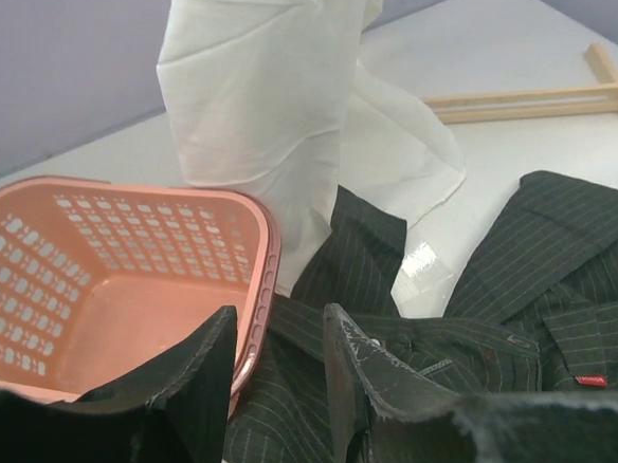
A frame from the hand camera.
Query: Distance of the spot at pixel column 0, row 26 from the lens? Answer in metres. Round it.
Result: 0.54 metres
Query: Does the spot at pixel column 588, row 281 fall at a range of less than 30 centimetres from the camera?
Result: No
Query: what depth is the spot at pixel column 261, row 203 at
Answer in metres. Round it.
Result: 0.36 metres
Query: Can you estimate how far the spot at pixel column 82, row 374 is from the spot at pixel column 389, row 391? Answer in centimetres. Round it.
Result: 49 centimetres
